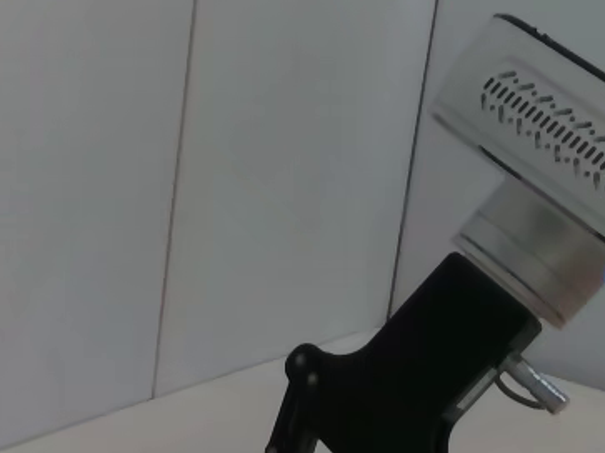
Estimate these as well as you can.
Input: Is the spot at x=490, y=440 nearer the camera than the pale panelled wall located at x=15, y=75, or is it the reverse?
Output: The pale panelled wall located at x=15, y=75.
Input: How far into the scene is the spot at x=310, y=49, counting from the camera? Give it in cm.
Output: About 85.3 centimeters.
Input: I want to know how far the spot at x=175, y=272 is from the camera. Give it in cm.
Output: About 77.2 centimeters.
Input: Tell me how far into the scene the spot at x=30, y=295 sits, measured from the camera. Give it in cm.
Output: About 65.0 centimeters.
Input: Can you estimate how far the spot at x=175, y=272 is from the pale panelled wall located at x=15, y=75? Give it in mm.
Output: About 228 millimeters.
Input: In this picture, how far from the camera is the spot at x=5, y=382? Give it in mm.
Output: About 649 millimeters.
